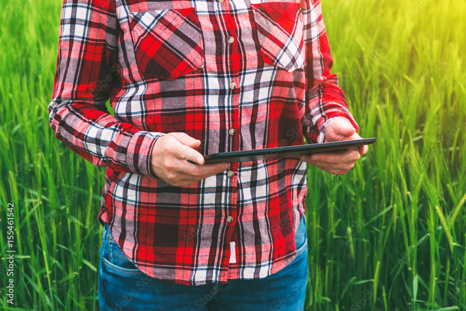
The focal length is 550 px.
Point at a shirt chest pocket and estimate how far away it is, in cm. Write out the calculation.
Location: (167, 42)
Edge pixels: (130, 22), (203, 64)
Size in the image = sqrt((203 - 130)**2 + (64 - 22)**2) = 84 px
Actual size ~ 12.6 cm
Depth = focal length * actual size / size in the image = 550 * 12.6 / 84 = 82.5 cm
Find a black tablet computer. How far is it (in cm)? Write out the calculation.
Location: (284, 152)
Edge pixels: (189, 161), (374, 142)
Size in the image = sqrt((374 - 189)**2 + (161 - 142)**2) = 186 px
Actual size ~ 24.9 cm
Depth = focal length * actual size / size in the image = 550 * 24.9 / 186 = 73.6 cm
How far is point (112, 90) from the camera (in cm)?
89.0
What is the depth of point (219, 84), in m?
0.822
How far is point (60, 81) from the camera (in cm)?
83.9
